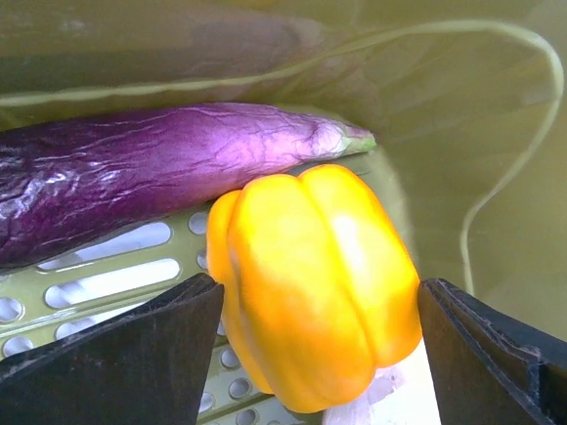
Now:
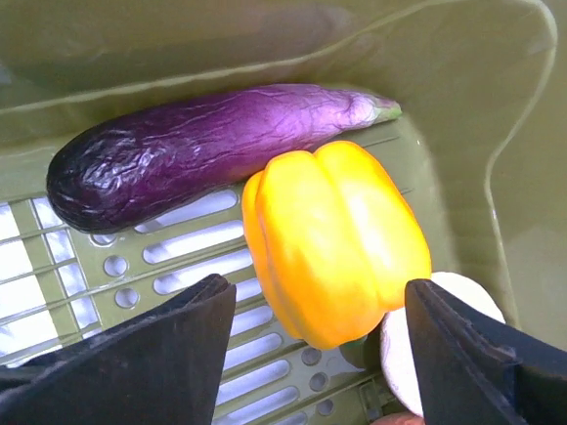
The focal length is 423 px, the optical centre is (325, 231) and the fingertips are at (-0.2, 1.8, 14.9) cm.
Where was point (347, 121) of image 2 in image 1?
[308, 151]
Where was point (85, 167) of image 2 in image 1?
out of view
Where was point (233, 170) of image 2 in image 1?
[157, 204]
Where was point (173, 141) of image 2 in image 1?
[75, 165]
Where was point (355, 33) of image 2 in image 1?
[325, 54]
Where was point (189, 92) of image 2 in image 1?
[106, 107]
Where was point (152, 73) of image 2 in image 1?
[57, 84]
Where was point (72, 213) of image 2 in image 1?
out of view
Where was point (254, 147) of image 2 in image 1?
[186, 177]
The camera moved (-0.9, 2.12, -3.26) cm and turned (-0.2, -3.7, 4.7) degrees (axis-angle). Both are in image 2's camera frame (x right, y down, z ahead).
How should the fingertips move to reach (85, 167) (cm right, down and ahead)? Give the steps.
In image 1: out of view, so can't triangulate
Estimated depth ≈ 15.6 cm
Right of the camera = (x - centre x) · depth / focal length = (85 - 325) · 15.6 / 423 = -8.9 cm
Down from the camera = (y - centre y) · depth / focal length = (167 - 231) · 15.6 / 423 = -2.4 cm
Offset = (right, down, depth) - fingertips = (-8.9, -2.4, 15.6) - (-0.2, 1.8, 14.9) = (-8.7, -4.2, 0.7) cm
Between the fingers? no
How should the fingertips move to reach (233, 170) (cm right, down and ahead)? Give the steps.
In image 1: (157, 204)
Lens distortion: small
Without the rotation = (157, 204) rotated by (0.2, 3.7, -4.7) degrees = (186, 216)
Disparity in x = 186 - 233 = -47 px
Pixels from centre = 186 - 325 = -139 px
Depth = (focal length · move right - pixels from centre · move ahead) / disparity = (423 · (-0.9) - (-139) · (-3.26)) / (-47) = (-380.7 - 453.14) / (-47) = -833.84 / (-47) = 17.7 cm
Right of the camera = (x - centre x) · depth / focal length = (233 - 325) · 17.7 / 423 = -3.8 cm
Down from the camera = (y - centre y) · depth / focal length = (170 - 231) · 17.7 / 423 = -2.6 cm
Offset = (right, down, depth) - fingertips = (-3.8, -2.6, 17.7) - (-0.2, 1.8, 14.9) = (-3.6, -4.4, 2.8) cm
Between the fingers? no
